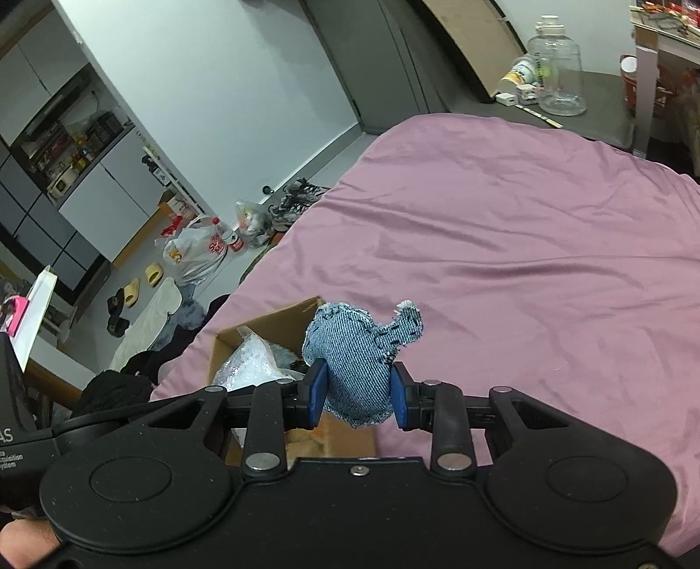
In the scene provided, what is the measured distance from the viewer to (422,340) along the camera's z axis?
34.8cm

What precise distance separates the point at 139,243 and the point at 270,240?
1447 mm

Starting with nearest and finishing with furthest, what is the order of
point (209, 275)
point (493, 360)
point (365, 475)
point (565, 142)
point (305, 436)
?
point (365, 475) < point (493, 360) < point (305, 436) < point (565, 142) < point (209, 275)

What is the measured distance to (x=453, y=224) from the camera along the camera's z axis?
1.390 feet

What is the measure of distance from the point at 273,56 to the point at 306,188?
26.15 inches

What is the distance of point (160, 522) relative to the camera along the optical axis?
1.35 inches

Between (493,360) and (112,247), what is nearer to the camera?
(493,360)

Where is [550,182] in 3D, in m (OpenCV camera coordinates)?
(0.275, -0.155, 0.397)

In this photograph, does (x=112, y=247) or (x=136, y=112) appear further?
(x=112, y=247)

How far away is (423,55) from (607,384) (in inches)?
28.71

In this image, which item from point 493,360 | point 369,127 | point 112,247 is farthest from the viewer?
point 112,247

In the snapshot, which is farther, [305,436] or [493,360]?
[305,436]

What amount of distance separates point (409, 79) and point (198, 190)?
3.303ft

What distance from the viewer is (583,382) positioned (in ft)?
0.799

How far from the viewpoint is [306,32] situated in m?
1.179

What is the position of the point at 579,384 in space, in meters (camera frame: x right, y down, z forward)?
(0.204, 0.088, 0.245)

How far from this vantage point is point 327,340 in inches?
5.39

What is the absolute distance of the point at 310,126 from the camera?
1452mm

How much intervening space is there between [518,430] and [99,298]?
280.2 cm

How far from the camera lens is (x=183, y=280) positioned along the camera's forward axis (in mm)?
1387

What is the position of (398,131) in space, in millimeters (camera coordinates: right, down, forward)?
(81, -334, 627)

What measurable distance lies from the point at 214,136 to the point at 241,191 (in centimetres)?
29.0

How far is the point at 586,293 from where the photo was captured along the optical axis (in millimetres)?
290
